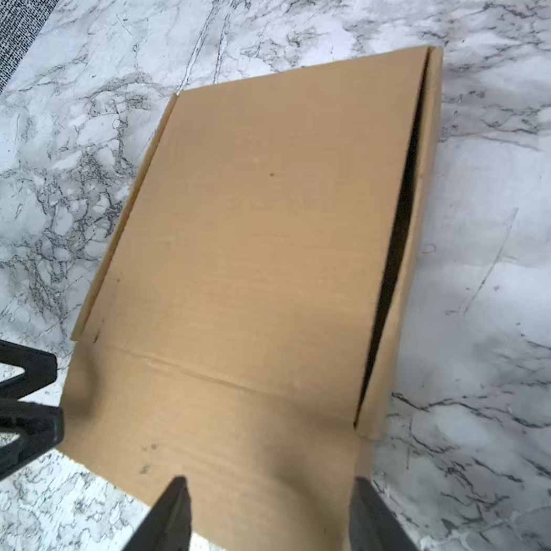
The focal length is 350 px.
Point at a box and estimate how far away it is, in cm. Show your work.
Pixel: (238, 328)
Edges: (199, 533), (286, 72)
Span in the image = sqrt((286 - 199)^2 + (533 - 72)^2) = 469 px
Actual span: about 19.7 cm
Depth = focal length * actual span / span in the image = 350 * 19.7 / 469 = 14.7 cm
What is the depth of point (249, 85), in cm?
19.2
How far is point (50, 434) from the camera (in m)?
0.145
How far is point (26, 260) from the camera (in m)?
0.323
